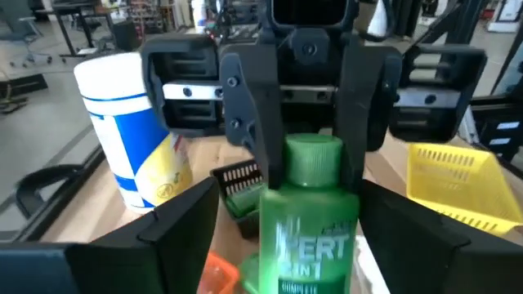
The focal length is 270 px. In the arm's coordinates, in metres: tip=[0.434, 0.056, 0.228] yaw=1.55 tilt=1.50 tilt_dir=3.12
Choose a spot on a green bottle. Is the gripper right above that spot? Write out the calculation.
Green bottle: pixel (306, 213)
Going straight down, the gripper lands at: (288, 195)
Gap right in the picture ≈ 0.004 m
Gap up in the picture ≈ -0.022 m
Picture right, in the arm's axes = (cos(yaw), sin(yaw)) = (cos(1.55), sin(1.55)) = (0.021, 1.000)
Picture up, in the arm's axes = (-sin(yaw), cos(yaw)) = (-1.000, 0.021)
Move = gap right × picture right + gap up × picture up = 0.004 × (0.021, 1.000) + (-0.022) × (-1.000, 0.021) = (0.022, 0.004) m
Goal = tip + move = (0.434, 0.056) + (0.022, 0.004) = (0.456, 0.060) m
Distance to move = √(0.022² + 0.004²) = 0.022 m
Lined up (within 0.02 m)? 0.022 ≥ 0.02, so no
